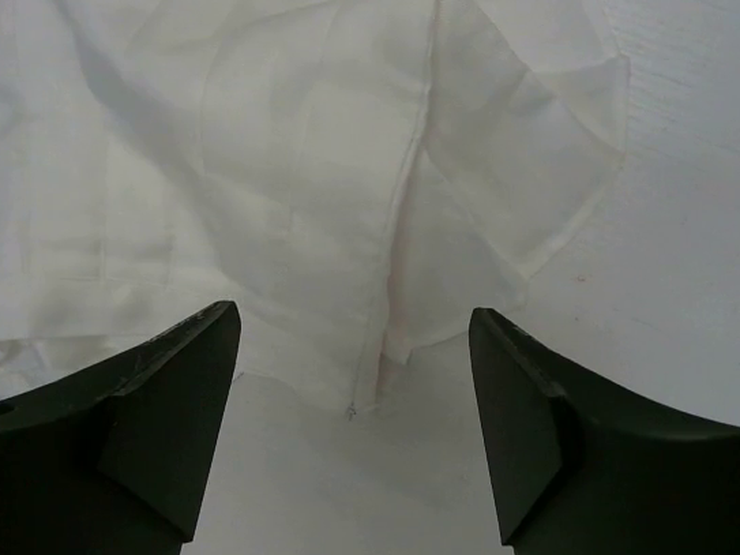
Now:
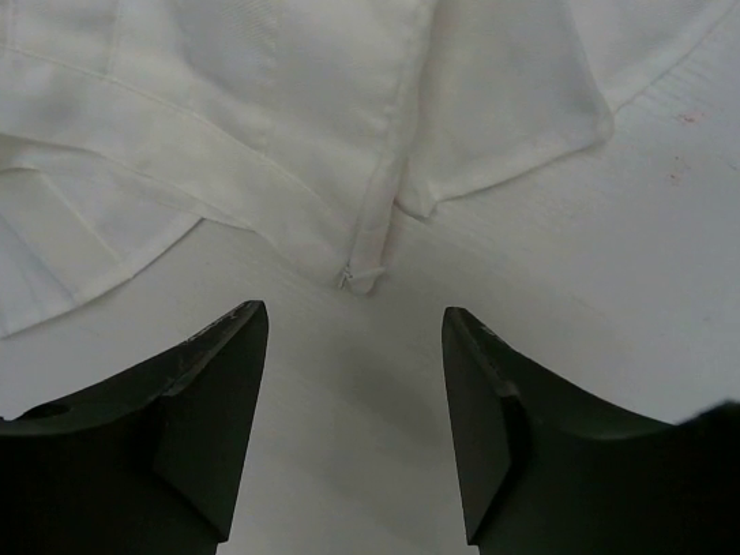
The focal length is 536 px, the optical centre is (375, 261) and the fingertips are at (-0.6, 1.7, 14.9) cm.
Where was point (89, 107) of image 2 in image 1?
[157, 308]
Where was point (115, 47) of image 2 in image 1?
[172, 266]
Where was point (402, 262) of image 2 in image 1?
[391, 397]
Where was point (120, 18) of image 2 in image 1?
[175, 247]
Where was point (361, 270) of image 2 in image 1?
[362, 406]
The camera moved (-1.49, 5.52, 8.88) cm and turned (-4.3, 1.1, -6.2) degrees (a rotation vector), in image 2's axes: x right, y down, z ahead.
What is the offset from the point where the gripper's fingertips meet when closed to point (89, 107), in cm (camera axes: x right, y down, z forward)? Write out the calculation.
Match in image 1: (157, 308)
Lens distortion: small
With the camera's turn undone = (157, 308) rotated by (4.3, -1.1, 6.2) degrees = (144, 243)
Shift in y = 243 - 107 = 136 px
Pixels from centre = 243 - 261 = -18 px
Depth = (focal length * move down - pixels from centre * move ahead) / shift = (536 * 5.52 - (-18) * 8.88) / 136 = (2958.72 - (-159.84)) / 136 = 3118.56 / 136 = 22.9 cm
Right of the camera ~ -12.4 cm
Down from the camera ~ -6.7 cm
Offset = (right, down, depth) - fingertips = (-12.4, -6.7, 22.9) - (-0.6, 1.7, 14.9) = (-11.8, -8.4, 8.0) cm
Is that point where the fingertips would close? no
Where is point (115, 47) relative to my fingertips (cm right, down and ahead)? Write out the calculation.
Match in image 1: (172, 266)
Lens distortion: small
With the camera's turn undone = (172, 266) rotated by (4.3, -1.1, 6.2) degrees = (162, 203)
Shift in y = 203 - 47 = 156 px
Pixels from centre = 203 - 261 = -58 px
Depth = (focal length * move down - pixels from centre * move ahead) / shift = (536 * 5.52 - (-58) * 8.88) / 156 = (2958.72 - (-515.04)) / 156 = 3473.76 / 156 = 22.3 cm
Right of the camera ~ -11.0 cm
Down from the camera ~ -9.1 cm
Offset = (right, down, depth) - fingertips = (-11.0, -9.1, 22.3) - (-0.6, 1.7, 14.9) = (-10.4, -10.8, 7.4) cm
Is that point where the fingertips would close? no
